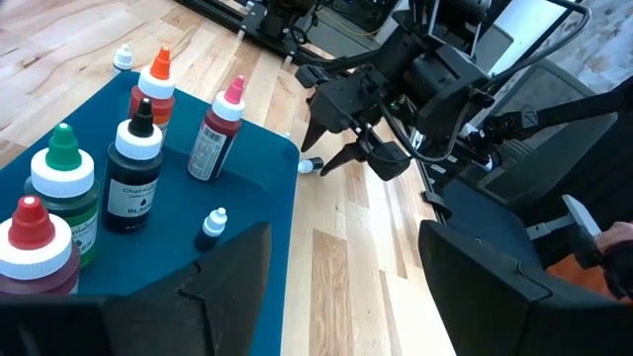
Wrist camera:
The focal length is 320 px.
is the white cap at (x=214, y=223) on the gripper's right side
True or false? false
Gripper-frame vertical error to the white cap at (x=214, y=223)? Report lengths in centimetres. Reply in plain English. The TCP, moving up or down in gripper coordinates to center on the white cap at (x=214, y=223), needs to go 6.8 cm down.
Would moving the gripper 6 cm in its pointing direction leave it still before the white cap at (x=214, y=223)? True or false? true
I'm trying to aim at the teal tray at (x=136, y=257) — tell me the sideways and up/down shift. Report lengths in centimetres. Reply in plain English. 15.6 cm to the left and 8.9 cm down in the tool frame.
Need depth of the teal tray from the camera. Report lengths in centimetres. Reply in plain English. Depth: 25.5 cm.
